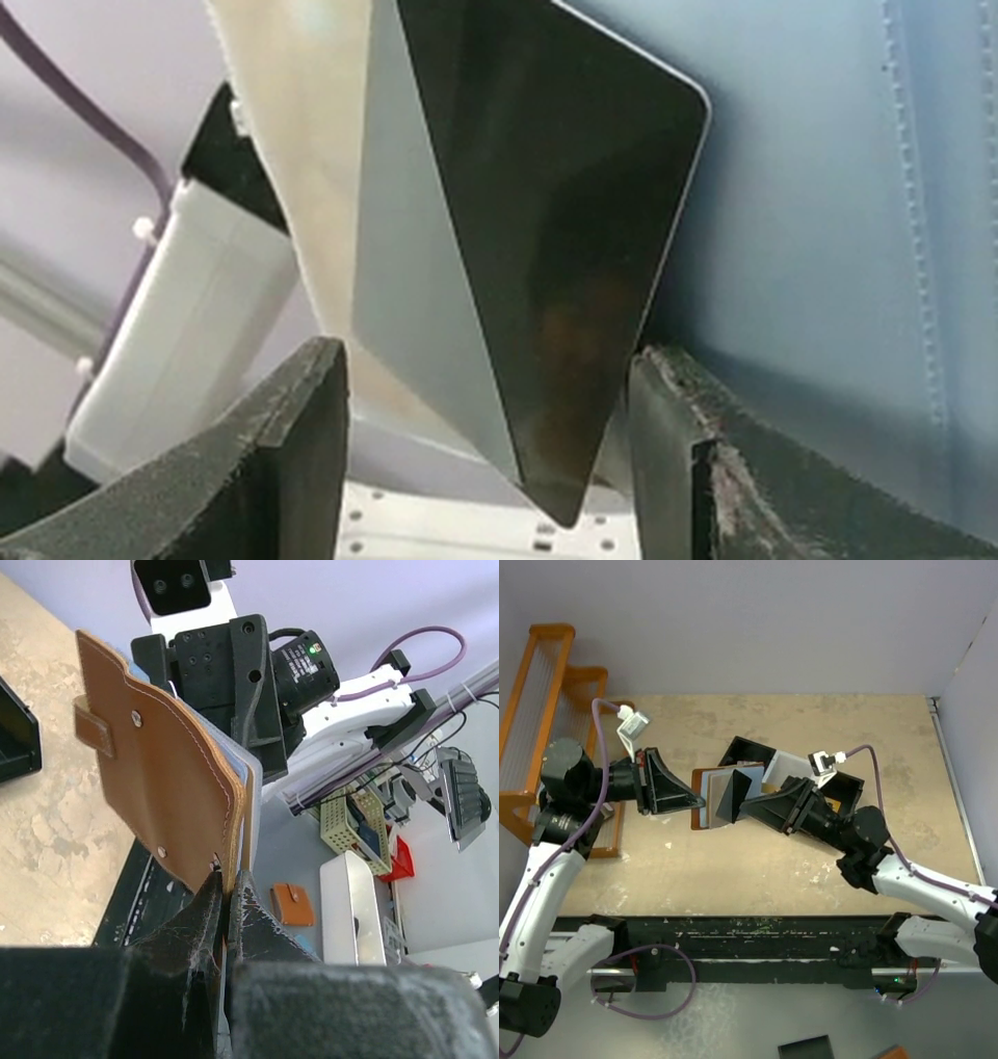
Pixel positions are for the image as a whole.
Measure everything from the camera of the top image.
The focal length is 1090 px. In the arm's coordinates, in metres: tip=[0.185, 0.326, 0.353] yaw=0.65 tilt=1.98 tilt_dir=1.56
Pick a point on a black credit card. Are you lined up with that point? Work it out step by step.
Black credit card: pixel (544, 232)
Going straight down, the gripper lands at: (493, 365)
Gap right in the image ≈ 0.020 m
Gap up in the image ≈ -0.008 m (as if seen from straight overhead; perspective puts the point's pixel above the landing spot)
Image right, in the arm's axes = (cos(yaw), sin(yaw)) = (cos(0.65), sin(0.65)) = (0.796, 0.605)
Image up, in the arm's axes = (-sin(yaw), cos(yaw)) = (-0.605, 0.796)
Move = gap right · image right + gap up · image up = 0.020 · (0.796, 0.605) + (-0.008) · (-0.605, 0.796) = (0.021, 0.006) m
New position = tip + move = (0.185, 0.326) + (0.021, 0.006) = (0.206, 0.332) m
Distance to move = √(0.021² + 0.006²) = 0.022 m
Lined up (within 0.02 m)? 0.022 ≥ 0.02, so no
